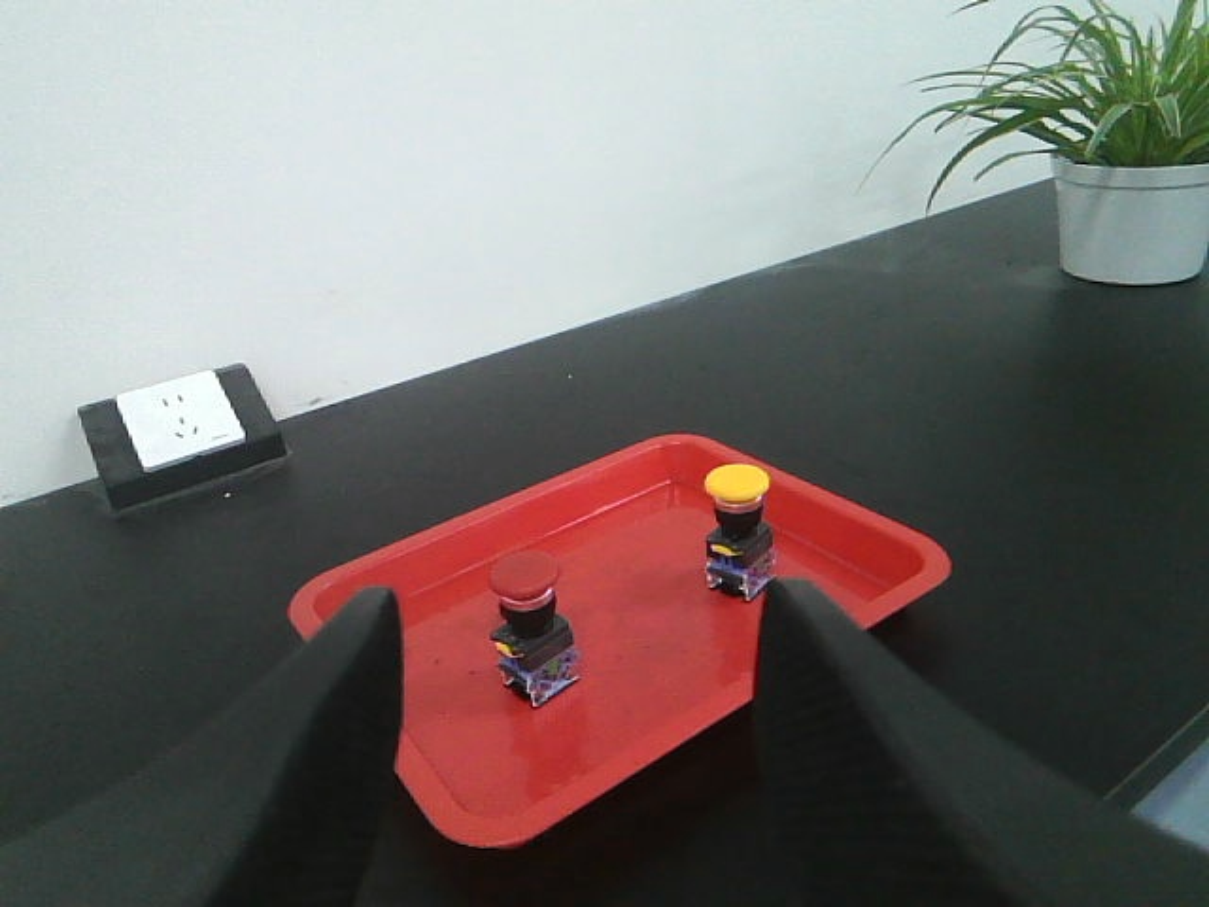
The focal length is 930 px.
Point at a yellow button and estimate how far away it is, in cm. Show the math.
Position in the image: (737, 482)
Edge pixels: (705, 483), (769, 483)
Size in the image = 769 - 705 = 64 px
Real size ~ 3.7 cm
Distance = focal length * real size / size in the image = 930 * 3.7 / 64 = 53.8 cm
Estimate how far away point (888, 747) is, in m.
0.081
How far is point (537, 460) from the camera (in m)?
0.785
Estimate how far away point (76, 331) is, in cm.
80.7
